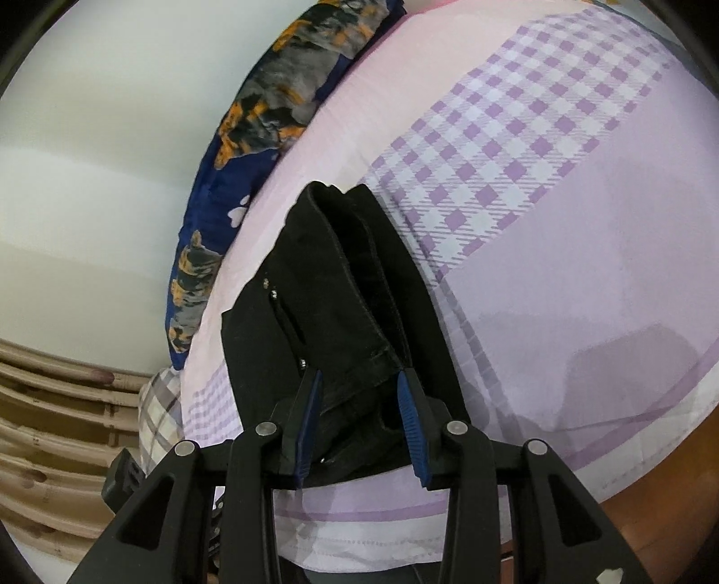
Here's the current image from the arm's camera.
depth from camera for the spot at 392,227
19 cm
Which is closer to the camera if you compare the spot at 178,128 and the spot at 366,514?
the spot at 366,514
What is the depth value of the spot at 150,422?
74 cm
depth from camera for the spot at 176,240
61 cm
